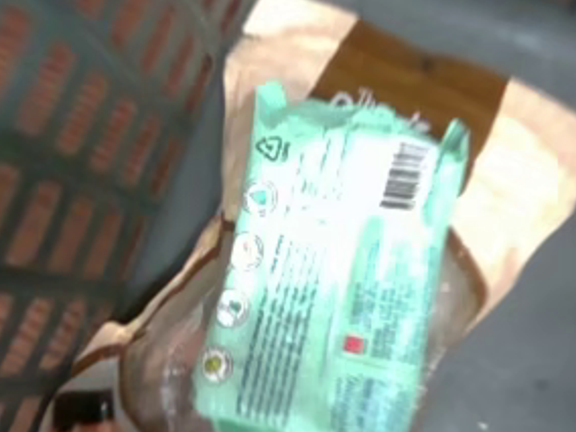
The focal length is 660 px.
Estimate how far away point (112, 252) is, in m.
0.247
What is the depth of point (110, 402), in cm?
24.4
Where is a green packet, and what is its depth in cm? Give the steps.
Position in the image: (319, 329)
Edge pixels: (229, 266), (431, 309)
Size in pixels = sqrt((431 - 229)^2 + (309 - 266)^2) = 207 px
True size: about 6.8 cm
Distance = focal length * true size / size in pixels = 660 * 6.8 / 207 = 21.7 cm
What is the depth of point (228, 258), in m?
0.223
